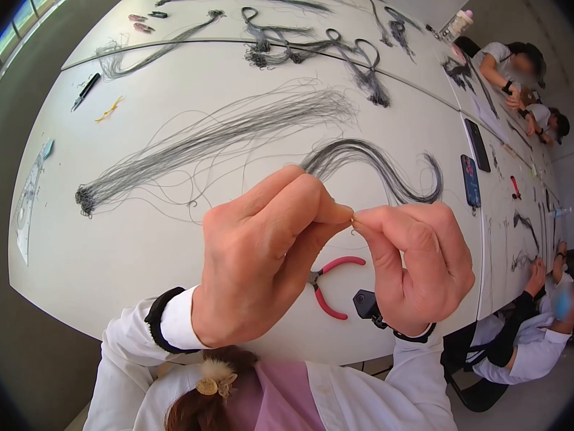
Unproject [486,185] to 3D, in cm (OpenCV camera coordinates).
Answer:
(57.1, -8.2, 43.7)

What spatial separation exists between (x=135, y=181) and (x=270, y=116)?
0.237 meters

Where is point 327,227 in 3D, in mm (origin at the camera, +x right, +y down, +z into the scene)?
(23, 7, 122)

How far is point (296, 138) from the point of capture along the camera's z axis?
337 millimetres

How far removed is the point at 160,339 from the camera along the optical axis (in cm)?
13.3

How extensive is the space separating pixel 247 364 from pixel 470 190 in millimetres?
585

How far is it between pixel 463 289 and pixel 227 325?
0.129m

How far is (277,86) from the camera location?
346 millimetres

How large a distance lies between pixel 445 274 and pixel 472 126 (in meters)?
0.687

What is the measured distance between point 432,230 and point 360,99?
1.242ft

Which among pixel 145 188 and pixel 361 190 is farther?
pixel 361 190

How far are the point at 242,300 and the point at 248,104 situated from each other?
32.6 cm

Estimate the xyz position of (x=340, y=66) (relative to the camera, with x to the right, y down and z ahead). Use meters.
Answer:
(0.113, -0.319, 0.386)

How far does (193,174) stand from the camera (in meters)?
0.296

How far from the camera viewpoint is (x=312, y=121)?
345mm

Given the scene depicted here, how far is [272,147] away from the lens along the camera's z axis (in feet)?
1.064

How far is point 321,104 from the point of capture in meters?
0.354

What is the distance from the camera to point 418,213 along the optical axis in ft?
0.312

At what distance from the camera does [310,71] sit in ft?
1.206
